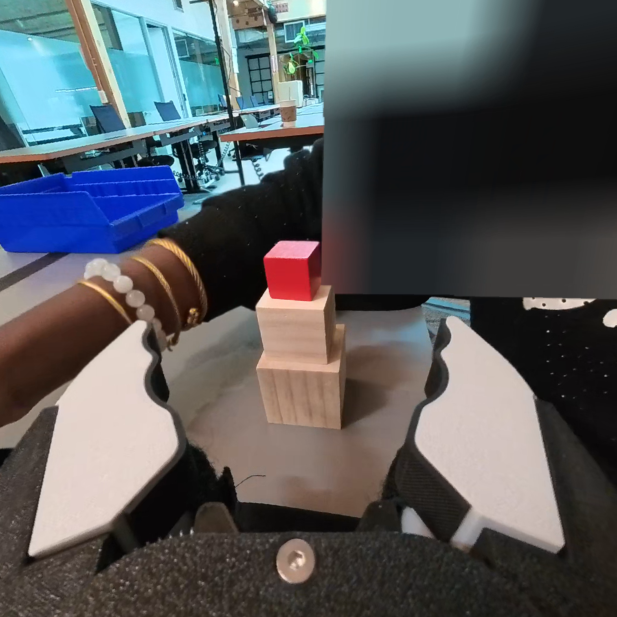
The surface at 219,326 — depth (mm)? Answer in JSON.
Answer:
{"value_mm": 333}
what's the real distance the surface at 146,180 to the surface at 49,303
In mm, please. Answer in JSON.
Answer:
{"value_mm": 594}
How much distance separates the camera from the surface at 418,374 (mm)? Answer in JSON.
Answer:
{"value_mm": 253}
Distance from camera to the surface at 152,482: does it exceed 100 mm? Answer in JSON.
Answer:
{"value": false}
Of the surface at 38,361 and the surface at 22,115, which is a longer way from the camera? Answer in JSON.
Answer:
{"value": "surface at 22,115"}
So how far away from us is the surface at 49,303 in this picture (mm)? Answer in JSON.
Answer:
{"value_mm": 177}
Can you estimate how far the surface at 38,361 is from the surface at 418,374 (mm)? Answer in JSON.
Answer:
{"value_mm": 242}
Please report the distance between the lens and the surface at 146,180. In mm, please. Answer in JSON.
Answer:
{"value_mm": 679}
